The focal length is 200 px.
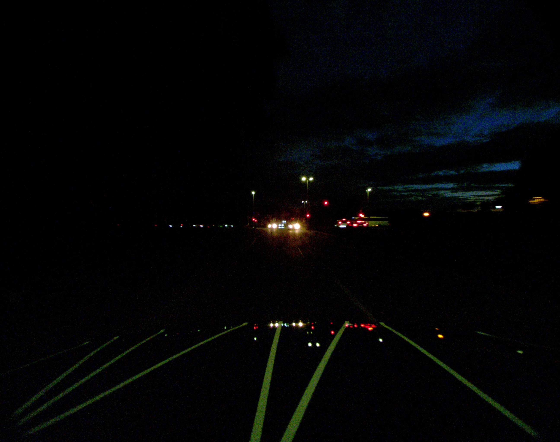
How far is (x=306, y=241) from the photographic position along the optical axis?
14.7 metres

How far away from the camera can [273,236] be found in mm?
21184

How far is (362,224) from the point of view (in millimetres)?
27442

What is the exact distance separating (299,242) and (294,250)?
3.17 metres

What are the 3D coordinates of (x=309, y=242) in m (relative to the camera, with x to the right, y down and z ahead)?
(1.99, 1.37, 13.87)

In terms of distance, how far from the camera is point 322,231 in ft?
76.2

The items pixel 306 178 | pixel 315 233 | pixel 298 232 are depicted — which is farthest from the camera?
pixel 306 178

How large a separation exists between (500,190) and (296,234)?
3747 centimetres

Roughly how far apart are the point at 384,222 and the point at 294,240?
58.2m

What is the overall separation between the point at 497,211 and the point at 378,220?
91.9 ft

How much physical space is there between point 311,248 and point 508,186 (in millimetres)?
42358

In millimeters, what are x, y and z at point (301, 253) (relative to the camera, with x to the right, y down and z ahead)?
(1007, 1498, 9618)

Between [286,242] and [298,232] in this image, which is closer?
[286,242]

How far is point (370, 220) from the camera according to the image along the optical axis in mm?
63740

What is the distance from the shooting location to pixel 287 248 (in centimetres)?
1168

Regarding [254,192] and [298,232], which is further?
[254,192]

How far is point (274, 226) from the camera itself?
148ft

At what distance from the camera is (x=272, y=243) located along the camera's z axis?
1446 cm

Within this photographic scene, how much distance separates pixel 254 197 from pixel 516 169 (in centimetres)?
5573

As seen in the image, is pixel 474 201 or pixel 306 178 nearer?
pixel 306 178

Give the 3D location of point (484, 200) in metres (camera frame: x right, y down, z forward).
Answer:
(66.31, -7.51, 64.10)

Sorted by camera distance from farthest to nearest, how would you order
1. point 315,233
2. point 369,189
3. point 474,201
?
1. point 474,201
2. point 369,189
3. point 315,233

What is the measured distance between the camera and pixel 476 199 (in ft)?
215
